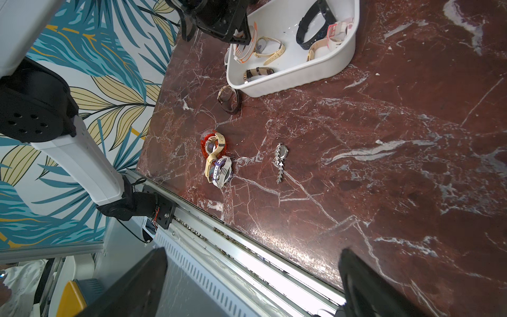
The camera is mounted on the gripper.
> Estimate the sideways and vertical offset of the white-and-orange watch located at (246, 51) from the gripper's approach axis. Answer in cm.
The gripper should go 0.8 cm left and 10.5 cm up.
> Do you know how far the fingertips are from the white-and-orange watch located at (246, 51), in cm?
39.6 cm, roughly.
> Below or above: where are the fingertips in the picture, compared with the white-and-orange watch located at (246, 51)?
The fingertips appear below the white-and-orange watch located at (246, 51) in the picture.
